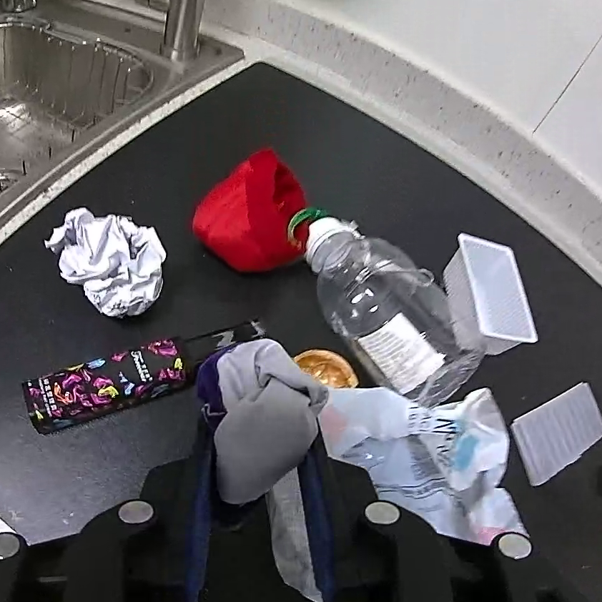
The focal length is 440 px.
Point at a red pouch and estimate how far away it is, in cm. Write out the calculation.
Pixel: (244, 215)
Opposite edges: (223, 180), (292, 260)
Apparent span = sqrt((292 - 223)**2 + (260 - 180)**2) = 106 px
Physical span ~ 6.1 cm
Depth = focal length * physical span / apparent span = 440 * 6.1 / 106 = 25.3 cm
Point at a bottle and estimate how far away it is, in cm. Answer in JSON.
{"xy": [398, 328], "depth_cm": 25.2}
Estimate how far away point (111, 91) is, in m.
0.409
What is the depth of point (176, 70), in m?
0.379
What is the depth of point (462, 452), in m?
0.173
